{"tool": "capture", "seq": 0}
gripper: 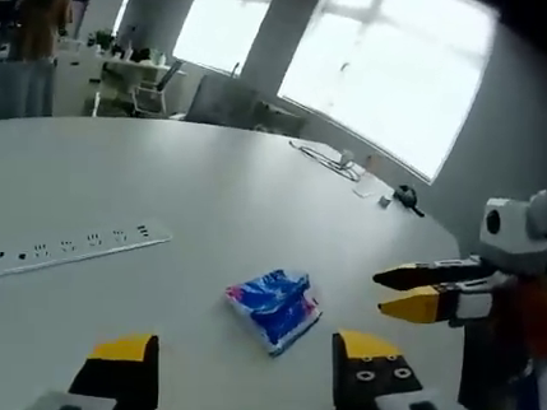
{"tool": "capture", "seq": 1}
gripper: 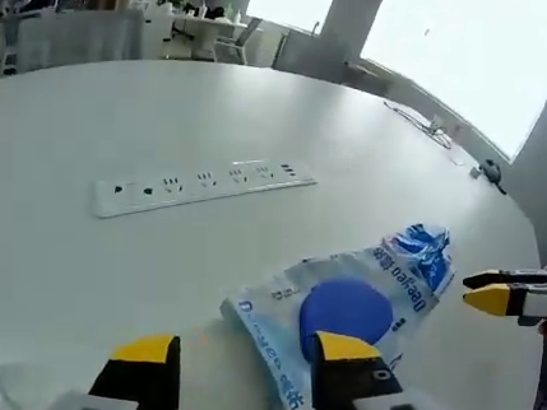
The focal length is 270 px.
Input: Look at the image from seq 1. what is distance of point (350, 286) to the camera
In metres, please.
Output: 0.244m
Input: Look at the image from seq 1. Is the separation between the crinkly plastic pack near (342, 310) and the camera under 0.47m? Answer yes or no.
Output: Yes
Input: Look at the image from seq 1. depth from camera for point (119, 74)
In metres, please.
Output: 0.506m
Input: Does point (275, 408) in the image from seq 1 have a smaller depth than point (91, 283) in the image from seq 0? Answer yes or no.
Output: Yes
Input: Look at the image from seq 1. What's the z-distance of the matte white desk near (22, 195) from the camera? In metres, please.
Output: 0.194m
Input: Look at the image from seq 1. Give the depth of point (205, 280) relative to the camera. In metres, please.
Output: 0.213m
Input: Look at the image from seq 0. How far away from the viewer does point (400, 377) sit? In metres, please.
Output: 0.064m
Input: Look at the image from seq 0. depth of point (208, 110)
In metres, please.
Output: 2.010m
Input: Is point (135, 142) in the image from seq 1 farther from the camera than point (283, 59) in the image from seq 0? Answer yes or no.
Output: No
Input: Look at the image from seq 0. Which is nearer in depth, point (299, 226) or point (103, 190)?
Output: Point (103, 190)
